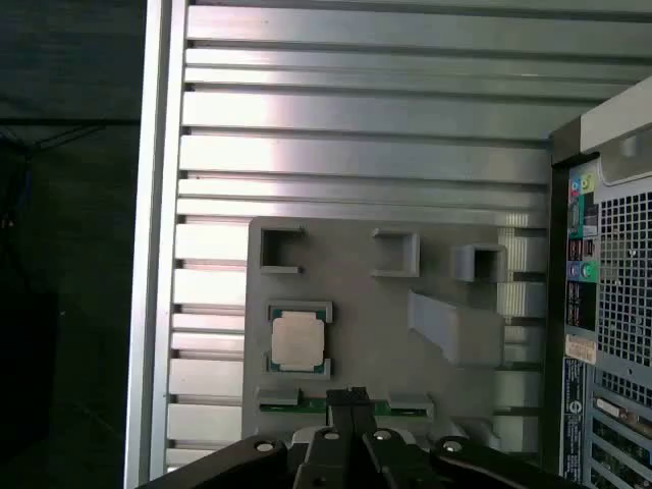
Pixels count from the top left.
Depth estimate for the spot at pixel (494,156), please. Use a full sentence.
In this image, the depth of the spot at pixel (494,156) is roughly 36.1 centimeters.
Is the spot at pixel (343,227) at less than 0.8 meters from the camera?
yes
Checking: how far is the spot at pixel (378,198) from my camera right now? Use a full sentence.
Relative to the camera, the spot at pixel (378,198) sits at a depth of 36.1 centimeters.
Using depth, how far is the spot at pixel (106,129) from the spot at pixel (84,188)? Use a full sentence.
distance from the spot at pixel (106,129) to the spot at pixel (84,188) is roughly 19.3 centimeters
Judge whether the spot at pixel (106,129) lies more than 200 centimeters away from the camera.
no
